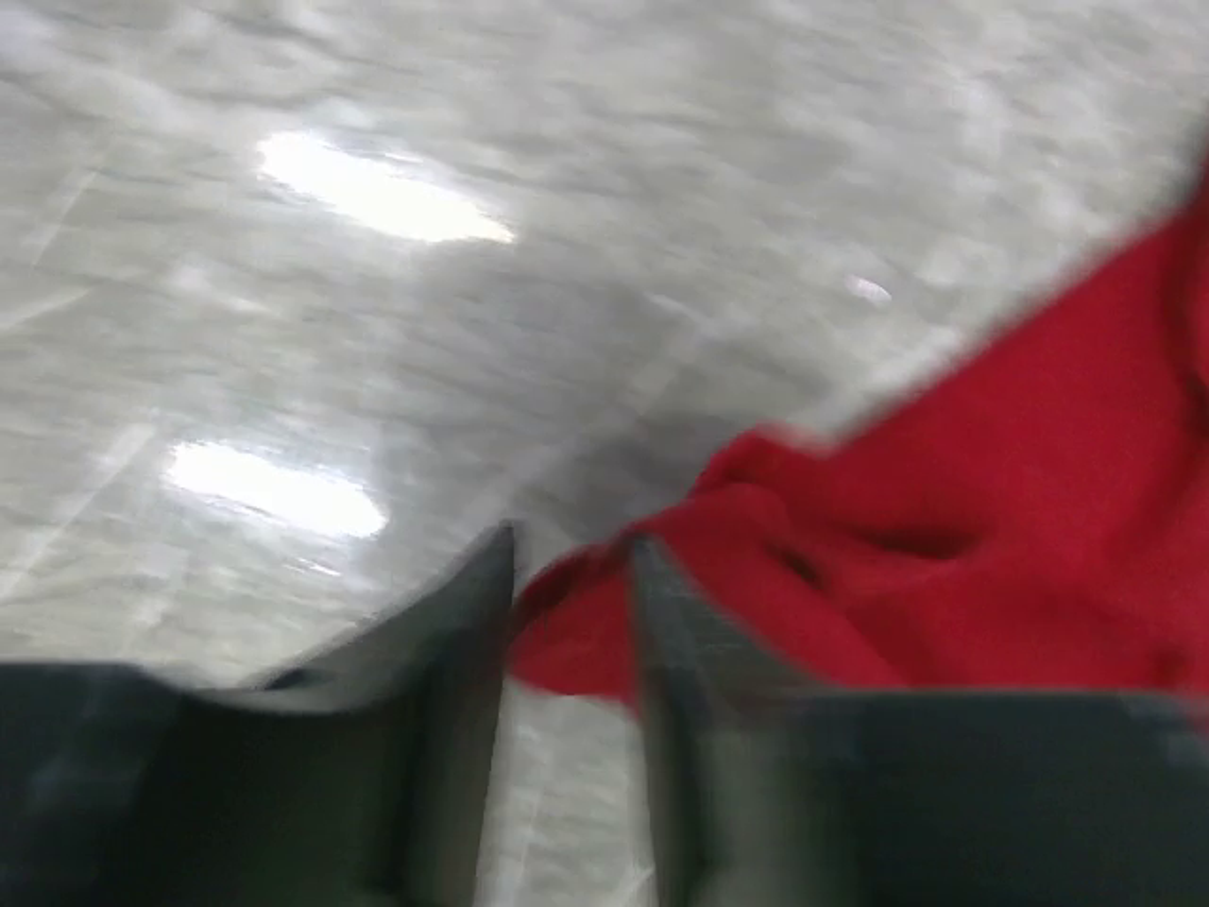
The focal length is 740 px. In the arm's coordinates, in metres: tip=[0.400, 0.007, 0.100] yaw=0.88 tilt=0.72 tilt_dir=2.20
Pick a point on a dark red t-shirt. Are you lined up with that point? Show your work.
Dark red t-shirt: at (907, 530)
Where the gripper would land, going straight down: (526, 462)
Error right in the image ≈ 0.129 m
Error up in the image ≈ -0.026 m
Image right, in the arm's axes = (cos(yaw), sin(yaw)) = (cos(0.88), sin(0.88)) = (0.637, 0.771)
Image up, in the arm's axes = (-sin(yaw), cos(yaw)) = (-0.771, 0.637)
Move = error right × image right + error up × image up = 0.129 × (0.637, 0.771) + (-0.026) × (-0.771, 0.637) = (0.102, 0.083) m
Target = tip + move = (0.400, 0.007) + (0.102, 0.083) = (0.502, 0.090) m
Length of the move = √(0.102² + 0.083²) = 0.132 m
Lined up (within 0.02 m)? 0.132 ≥ 0.02, so no
